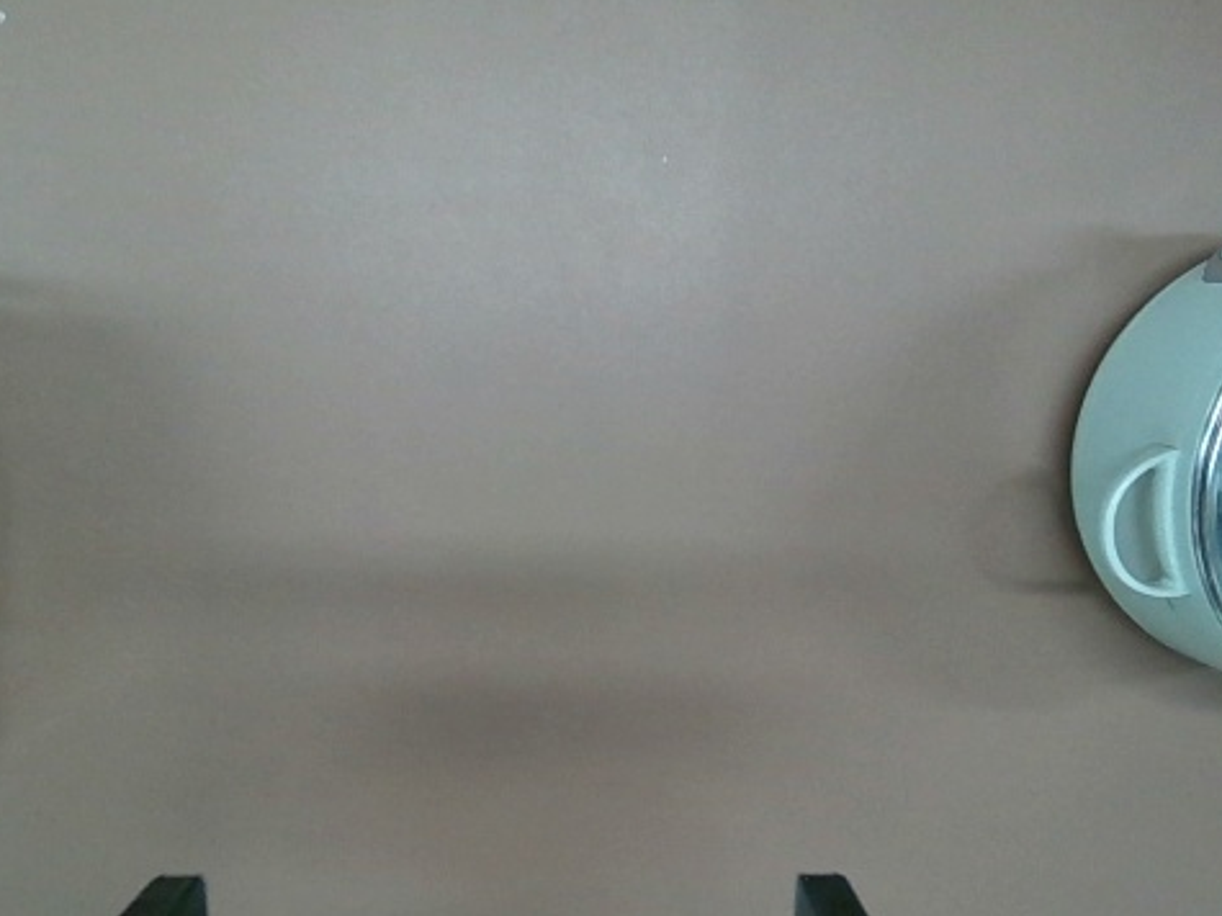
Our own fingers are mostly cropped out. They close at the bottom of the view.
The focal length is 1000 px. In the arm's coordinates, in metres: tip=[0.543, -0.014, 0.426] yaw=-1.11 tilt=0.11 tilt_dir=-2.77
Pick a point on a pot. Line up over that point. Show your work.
Pot: pixel (1148, 513)
Going straight down, the gripper lands at: (555, 484)
Offset right in the picture: about 0.288 m
Offset up in the picture: about -0.004 m
Picture right, in the arm's axes = (cos(yaw), sin(yaw)) = (cos(-1.11), sin(-1.11)) = (0.445, -0.896)
Picture up, in the arm's axes = (-sin(yaw), cos(yaw)) = (0.896, 0.445)
Move = offset right * picture right + offset up * picture up = 0.288 * (0.445, -0.896) + (-0.004) * (0.896, 0.445) = (0.125, -0.260) m
Target = tip + move = (0.543, -0.014) + (0.125, -0.260) = (0.668, -0.274) m
Length of the move = sqrt(0.125^2 + (-0.260)^2) = 0.288 m
Lined up before the move (within 0.02 m)? 0.288 >= 0.02, so no
